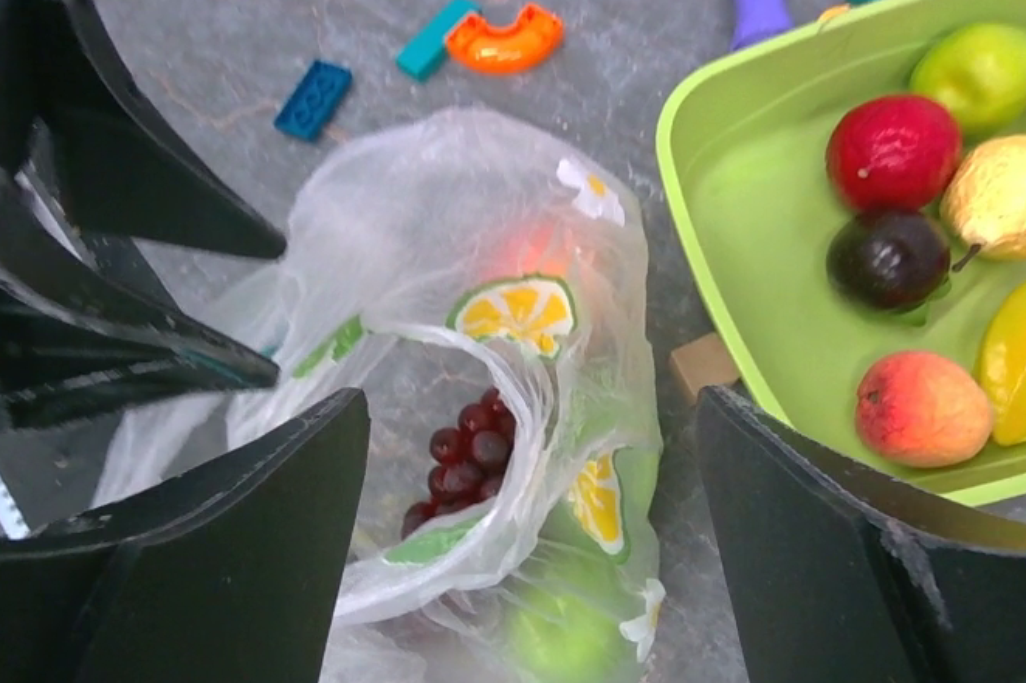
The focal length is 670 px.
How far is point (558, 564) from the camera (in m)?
0.31
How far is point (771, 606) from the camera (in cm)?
10.5
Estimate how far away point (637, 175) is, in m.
0.47
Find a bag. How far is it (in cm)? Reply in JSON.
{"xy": [451, 288], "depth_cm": 30.1}
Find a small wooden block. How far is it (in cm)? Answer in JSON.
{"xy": [702, 366], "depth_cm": 38.7}
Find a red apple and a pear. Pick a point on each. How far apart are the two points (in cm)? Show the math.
Red apple: at (895, 143), depth ≈ 38.0 cm
Pear: at (1017, 195), depth ≈ 36.5 cm
Gap across the image ≈ 6.8 cm
Depth gap = 38.0 − 36.5 = 1.5 cm
Distance = √(gap across the image² + depth gap²) = √(6.8² + 1.5²) = 7.0 cm
